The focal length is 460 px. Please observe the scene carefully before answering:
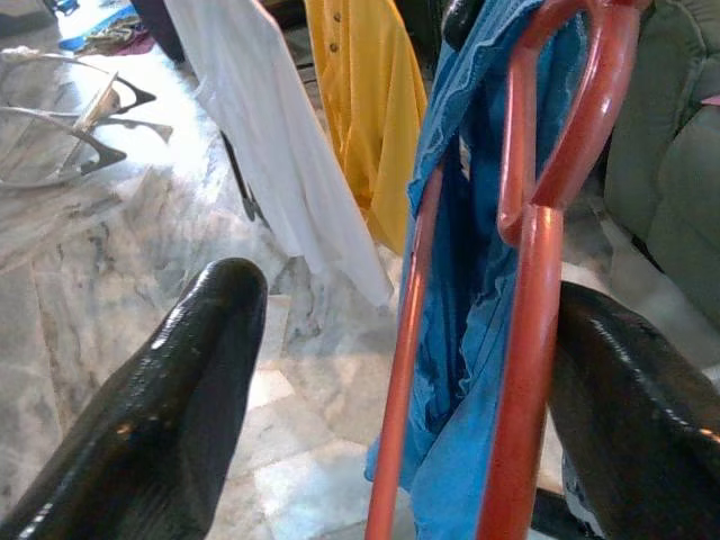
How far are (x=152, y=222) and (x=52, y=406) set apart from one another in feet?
1.870

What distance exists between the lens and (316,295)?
110.9 cm

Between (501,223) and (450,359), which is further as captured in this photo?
(450,359)

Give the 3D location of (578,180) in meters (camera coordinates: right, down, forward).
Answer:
(0.038, -0.016, 0.082)

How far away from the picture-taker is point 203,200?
1401mm

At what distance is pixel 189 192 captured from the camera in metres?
1.435

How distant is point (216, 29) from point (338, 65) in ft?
0.611

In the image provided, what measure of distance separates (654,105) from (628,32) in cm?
97.9

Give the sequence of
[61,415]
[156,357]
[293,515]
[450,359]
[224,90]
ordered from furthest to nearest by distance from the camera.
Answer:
[61,415]
[293,515]
[224,90]
[450,359]
[156,357]

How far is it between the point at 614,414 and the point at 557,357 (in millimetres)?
15

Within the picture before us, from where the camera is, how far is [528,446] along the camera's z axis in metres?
0.077

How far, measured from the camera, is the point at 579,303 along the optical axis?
79mm

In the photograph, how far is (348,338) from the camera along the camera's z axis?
1.026 meters

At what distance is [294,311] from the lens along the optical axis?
1.090 m

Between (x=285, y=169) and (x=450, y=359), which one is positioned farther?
(x=285, y=169)

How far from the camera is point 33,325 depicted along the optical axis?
46.32 inches

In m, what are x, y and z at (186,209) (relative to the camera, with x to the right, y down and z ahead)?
(-0.540, -0.174, 1.385)

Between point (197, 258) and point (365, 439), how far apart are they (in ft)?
2.241

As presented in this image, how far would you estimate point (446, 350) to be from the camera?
0.643 ft

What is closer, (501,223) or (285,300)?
(501,223)

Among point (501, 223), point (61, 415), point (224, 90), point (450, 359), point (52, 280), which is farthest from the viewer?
point (52, 280)

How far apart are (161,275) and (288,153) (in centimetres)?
73.3

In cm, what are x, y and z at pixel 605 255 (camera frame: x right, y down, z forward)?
(56.0, -2.7, 107.1)
